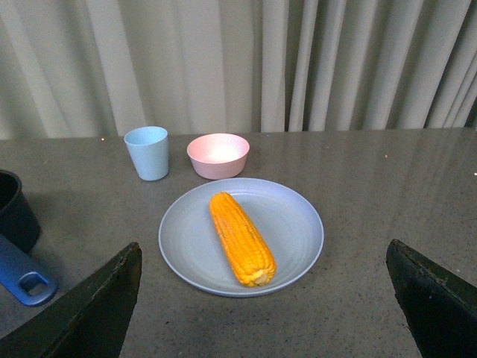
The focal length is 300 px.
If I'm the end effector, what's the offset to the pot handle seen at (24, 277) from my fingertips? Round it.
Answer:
20 cm to the left, 14 cm down, 11 cm forward
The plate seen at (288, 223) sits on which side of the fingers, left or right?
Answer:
right
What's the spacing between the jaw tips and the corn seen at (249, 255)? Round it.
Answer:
25 cm
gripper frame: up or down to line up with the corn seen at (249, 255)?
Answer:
down
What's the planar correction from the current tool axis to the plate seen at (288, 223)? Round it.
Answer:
7 cm to the right, 21 cm down
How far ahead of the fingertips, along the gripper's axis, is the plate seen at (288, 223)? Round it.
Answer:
28 cm
